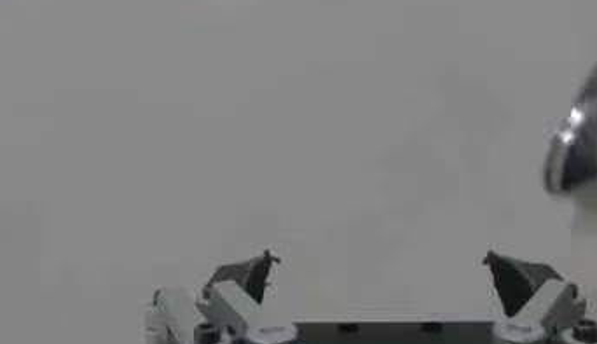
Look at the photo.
range to the point at (205,98):
569 millimeters.
distance between the point at (135,334) and the point at (205,98):
230 millimeters.
viewer distance to the point at (281,180):
565 millimeters.
measured depth of the point at (327,196):
564 millimeters.
measured distance the point at (327,196) to the point at (318,247):
49 millimeters.
the point at (138,95) camera range:
567 millimeters.
